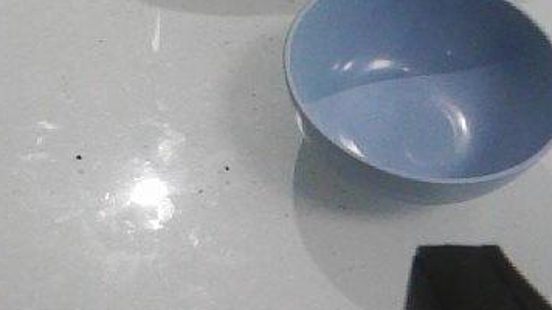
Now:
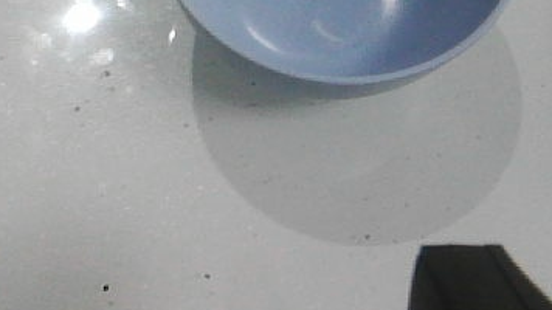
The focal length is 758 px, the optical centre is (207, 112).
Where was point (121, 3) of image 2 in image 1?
[243, 118]
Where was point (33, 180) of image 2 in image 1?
[159, 240]
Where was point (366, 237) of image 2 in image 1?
out of view
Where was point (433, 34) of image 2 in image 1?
[496, 164]
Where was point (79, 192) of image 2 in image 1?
[195, 255]
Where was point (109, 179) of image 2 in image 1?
[220, 247]
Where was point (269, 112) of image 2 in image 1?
[355, 214]
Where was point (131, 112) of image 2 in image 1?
[242, 199]
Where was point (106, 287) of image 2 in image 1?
out of view
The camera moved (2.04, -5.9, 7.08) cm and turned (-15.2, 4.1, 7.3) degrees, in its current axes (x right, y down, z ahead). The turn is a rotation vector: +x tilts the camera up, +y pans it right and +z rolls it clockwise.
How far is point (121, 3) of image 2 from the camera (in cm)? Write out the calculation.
Same point in image 1: (243, 118)
Lens distortion: small
Without the rotation = (243, 118) rotated by (15.2, -4.1, -7.3) degrees = (176, -88)
Disparity in y = -88 - 3 = -91 px
Pixels from centre = -88 - 112 = -200 px
Depth = (focal length × move down - pixels from centre × move ahead) / disparity = (758 × (-5.9) - (-200) × 7.08) / (-91) = (-4472.2 - (-1416)) / (-91) = -3056.2 / (-91) = 33.6 cm
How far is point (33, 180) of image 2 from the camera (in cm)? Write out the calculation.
Same point in image 1: (159, 240)
Lens distortion: small
Without the rotation = (159, 240) rotated by (15.2, -4.1, -7.3) degrees = (109, 47)
Disparity in y = 47 - 180 = -133 px
Pixels from centre = 47 - 112 = -65 px
Depth = (focal length × move down - pixels from centre × move ahead) / disparity = (758 × (-5.9) - (-65) × 7.08) / (-133) = (-4472.2 - (-460.2)) / (-133) = -4012 / (-133) = 30.2 cm
